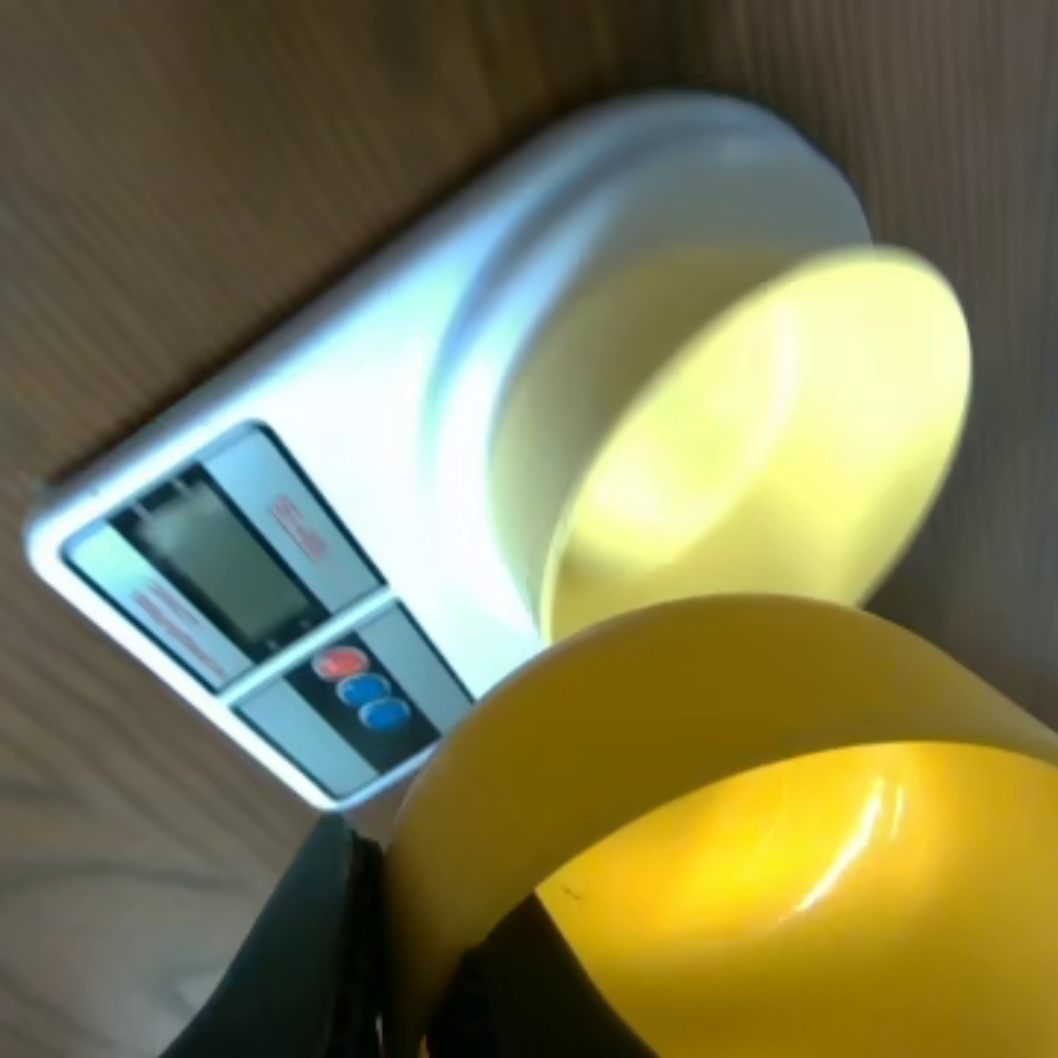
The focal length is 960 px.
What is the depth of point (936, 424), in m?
0.23
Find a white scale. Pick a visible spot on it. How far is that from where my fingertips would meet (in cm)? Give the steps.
Where the fingertips would meet: at (389, 868), depth ≈ 9.5 cm
White scale: at (268, 542), depth ≈ 23.0 cm
Ahead = object depth − fingertip depth = 23.0 − 9.5 = 13.5 cm
Right of the fingertips ≈ -3.0 cm
Down from the fingertips ≈ -3.1 cm
Distance = √(ahead² + right² + down²) = √(13.5² + (-3.0)² + (-3.1)²) = 14.2 cm
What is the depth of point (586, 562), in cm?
25.5
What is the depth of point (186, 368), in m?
0.22
